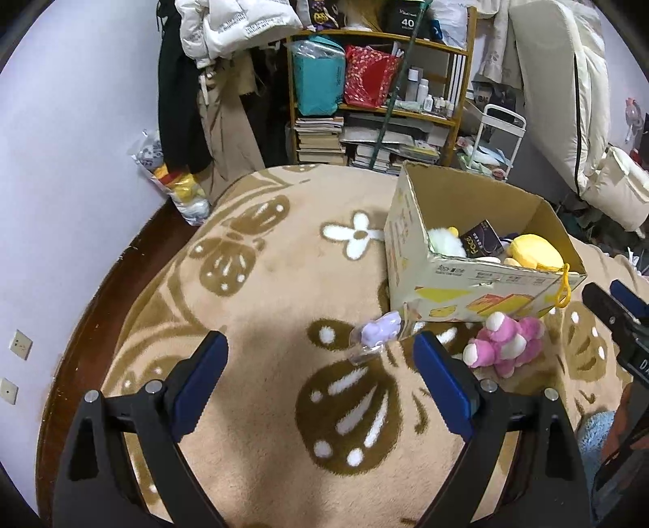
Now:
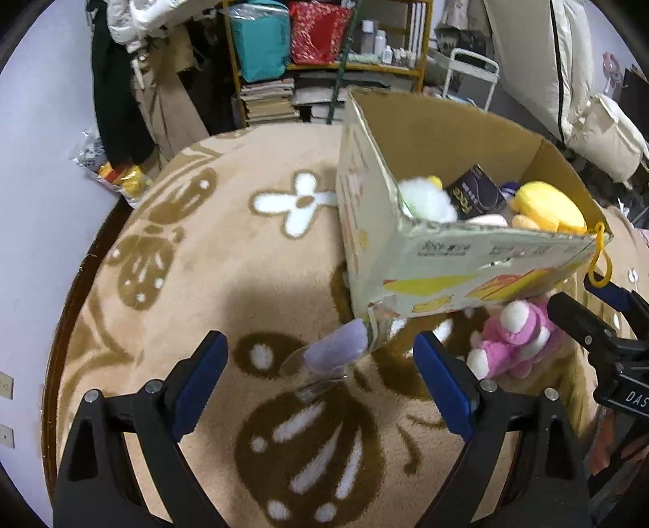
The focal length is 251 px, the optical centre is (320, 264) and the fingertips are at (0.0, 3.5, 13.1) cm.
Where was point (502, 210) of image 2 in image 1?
[500, 254]
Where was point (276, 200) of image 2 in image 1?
[339, 231]
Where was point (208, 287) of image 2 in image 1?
[287, 286]
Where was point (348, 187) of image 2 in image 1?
[396, 229]
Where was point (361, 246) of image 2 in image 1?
[403, 267]
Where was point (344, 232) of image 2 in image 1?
[388, 260]
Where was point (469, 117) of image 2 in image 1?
[484, 186]
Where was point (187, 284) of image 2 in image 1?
[269, 282]
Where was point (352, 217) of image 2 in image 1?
[397, 249]
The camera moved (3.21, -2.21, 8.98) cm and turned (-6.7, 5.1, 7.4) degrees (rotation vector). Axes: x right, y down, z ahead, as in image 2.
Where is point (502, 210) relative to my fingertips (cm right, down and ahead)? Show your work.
Same point in image 1: (500, 254)
Lens distortion: too large to triangulate
Depth ~ 17.4 cm
Right of the camera ~ 16.0 cm
Down from the camera ~ -4.7 cm
From the fingertips = (right, down, depth) - fingertips = (16.0, -4.7, 17.4) - (0.0, 3.5, 13.1) = (16.0, -8.2, 4.3) cm
Between the fingers? no
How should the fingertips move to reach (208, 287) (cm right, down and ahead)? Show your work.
Same point in image 1: (287, 286)
Lens distortion: too large to triangulate
Depth ~ 19.6 cm
Right of the camera ~ -9.5 cm
Down from the camera ~ 1.9 cm
From the fingertips = (right, down, depth) - fingertips = (-9.5, 1.9, 19.6) - (0.0, 3.5, 13.1) = (-9.5, -1.6, 6.5) cm
Between the fingers? no
